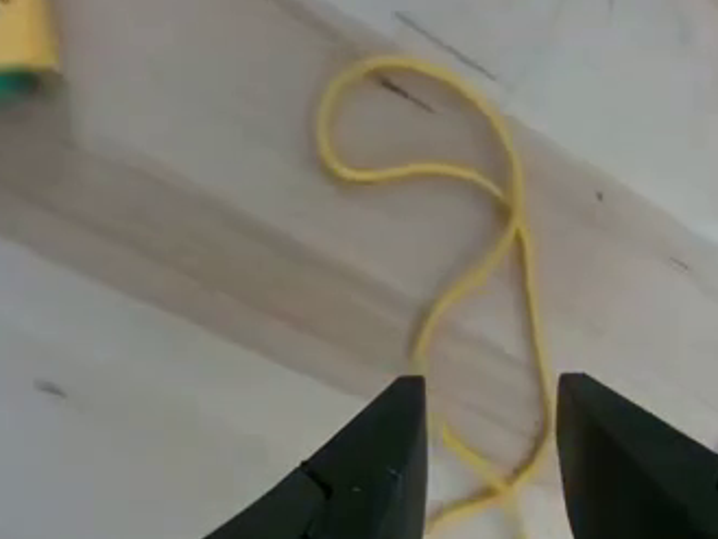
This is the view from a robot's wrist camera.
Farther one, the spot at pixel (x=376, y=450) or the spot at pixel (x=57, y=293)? the spot at pixel (x=57, y=293)
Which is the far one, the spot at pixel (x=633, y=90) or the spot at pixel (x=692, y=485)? the spot at pixel (x=633, y=90)
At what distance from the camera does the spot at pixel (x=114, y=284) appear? 156 millimeters
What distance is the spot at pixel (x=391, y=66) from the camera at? 146 millimeters
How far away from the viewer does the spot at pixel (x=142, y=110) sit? 148 millimeters
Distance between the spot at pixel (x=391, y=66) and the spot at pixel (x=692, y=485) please 106 millimeters
